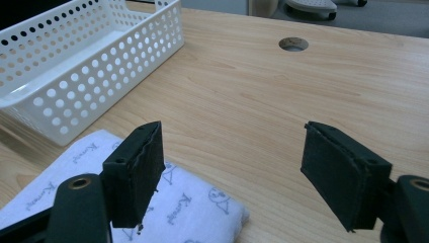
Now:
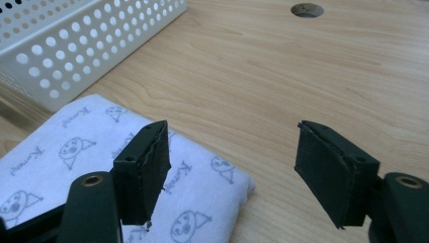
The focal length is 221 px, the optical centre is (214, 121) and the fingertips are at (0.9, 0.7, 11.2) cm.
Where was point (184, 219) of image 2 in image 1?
out of view
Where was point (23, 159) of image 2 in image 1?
[38, 194]
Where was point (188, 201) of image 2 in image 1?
[189, 231]
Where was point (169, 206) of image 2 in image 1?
[172, 235]
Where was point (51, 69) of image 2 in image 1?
[62, 108]
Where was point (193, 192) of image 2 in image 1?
[193, 222]
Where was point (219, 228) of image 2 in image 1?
out of view
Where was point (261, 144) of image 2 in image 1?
[254, 173]
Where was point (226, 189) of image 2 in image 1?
[222, 219]
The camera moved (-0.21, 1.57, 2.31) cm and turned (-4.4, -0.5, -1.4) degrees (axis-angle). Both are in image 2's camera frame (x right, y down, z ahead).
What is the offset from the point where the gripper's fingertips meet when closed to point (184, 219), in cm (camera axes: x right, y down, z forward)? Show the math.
Same point in image 1: out of view, so can't triangulate
Depth ≈ 14.3 cm
Right of the camera = (x - centre x) · depth / focal length = (184 - 214) · 14.3 / 221 = -1.9 cm
Down from the camera = (y - centre y) · depth / focal length = (219 - 121) · 14.3 / 221 = 6.3 cm
Offset = (right, down, depth) - fingertips = (-1.9, 6.3, 14.3) - (0.9, 0.7, 11.2) = (-2.8, 5.6, 3.1) cm
Would the fingertips close on that exact spot? no
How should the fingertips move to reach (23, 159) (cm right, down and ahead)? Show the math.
Same point in image 1: (38, 194)
Lens distortion: small
Corrected for the turn = (38, 194) rotated by (4.4, 0.5, 1.4) degrees = (43, 171)
Disparity in x = 43 - 23 = 20 px
Pixels from centre = 43 - 214 = -171 px
Depth = (focal length · move right - pixels from centre · move ahead) / disparity = (221 · (-0.21) - (-171) · 2.31) / 20 = (-46.41 - (-395.01)) / 20 = 348.6 / 20 = 17.4 cm
Right of the camera ≈ -15.2 cm
Down from the camera ≈ 3.0 cm
Offset = (right, down, depth) - fingertips = (-15.2, 3.0, 17.4) - (0.9, 0.7, 11.2) = (-16.1, 2.3, 6.2) cm
Would the fingertips close on that exact spot? no
